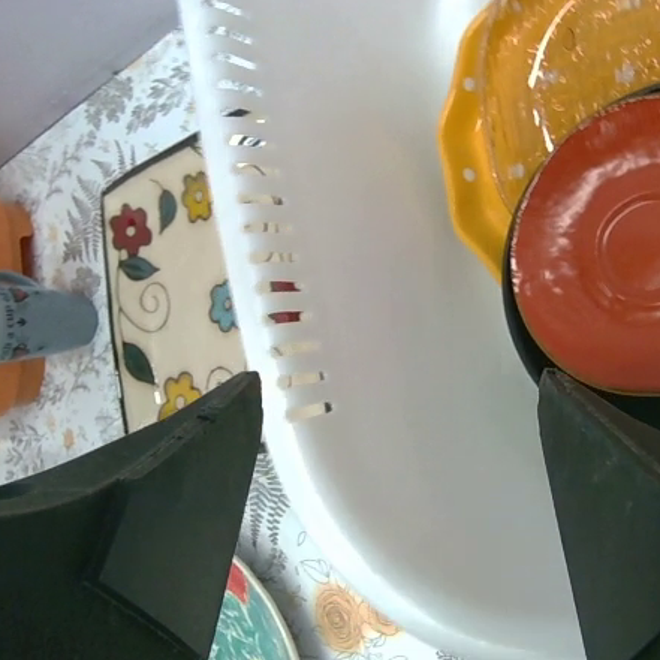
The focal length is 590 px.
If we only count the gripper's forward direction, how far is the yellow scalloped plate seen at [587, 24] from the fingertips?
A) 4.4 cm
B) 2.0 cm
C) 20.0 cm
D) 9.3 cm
C
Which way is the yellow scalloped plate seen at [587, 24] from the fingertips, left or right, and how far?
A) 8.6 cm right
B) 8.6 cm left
A
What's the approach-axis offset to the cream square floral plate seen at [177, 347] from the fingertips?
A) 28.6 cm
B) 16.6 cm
B
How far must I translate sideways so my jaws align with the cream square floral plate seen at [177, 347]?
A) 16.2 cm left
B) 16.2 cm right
A
